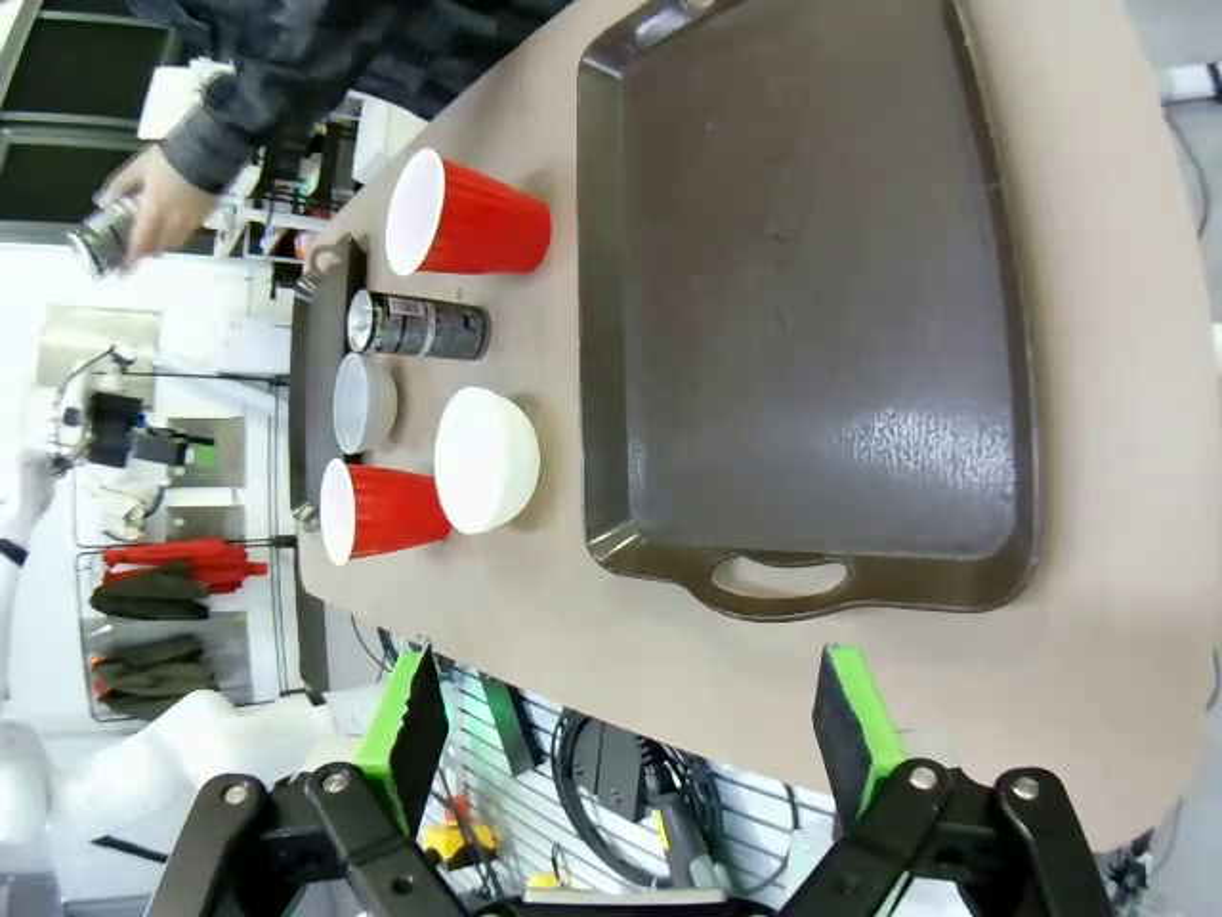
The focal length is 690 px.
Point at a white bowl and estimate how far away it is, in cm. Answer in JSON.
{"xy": [485, 457], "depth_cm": 52.3}
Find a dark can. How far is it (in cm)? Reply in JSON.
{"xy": [409, 325], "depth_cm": 54.6}
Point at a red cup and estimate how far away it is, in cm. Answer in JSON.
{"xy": [455, 220], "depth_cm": 45.9}
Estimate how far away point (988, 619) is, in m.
0.277
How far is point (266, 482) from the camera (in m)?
3.975
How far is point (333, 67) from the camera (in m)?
0.517
